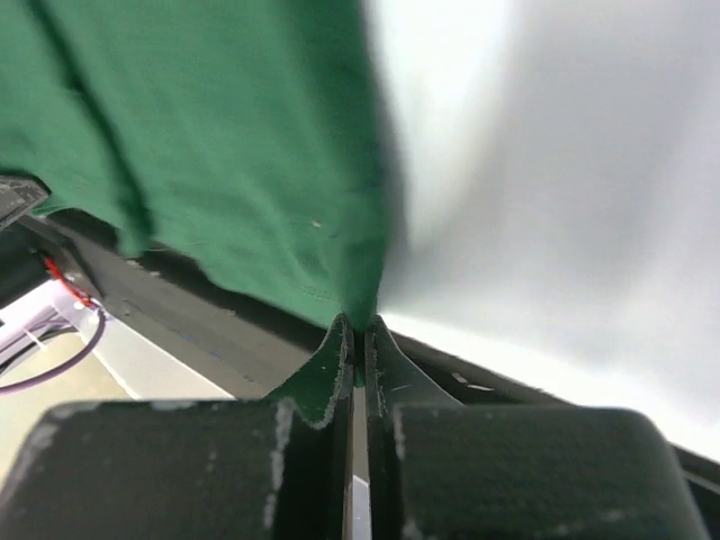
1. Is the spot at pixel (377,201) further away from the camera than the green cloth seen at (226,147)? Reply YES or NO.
NO
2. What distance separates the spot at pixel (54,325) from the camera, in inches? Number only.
29.9
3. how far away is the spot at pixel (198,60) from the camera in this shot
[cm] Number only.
12.6
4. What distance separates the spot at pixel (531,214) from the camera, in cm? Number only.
10.1
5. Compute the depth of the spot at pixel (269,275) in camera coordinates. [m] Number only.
0.176
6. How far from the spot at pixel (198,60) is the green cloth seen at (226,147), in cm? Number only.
2.7
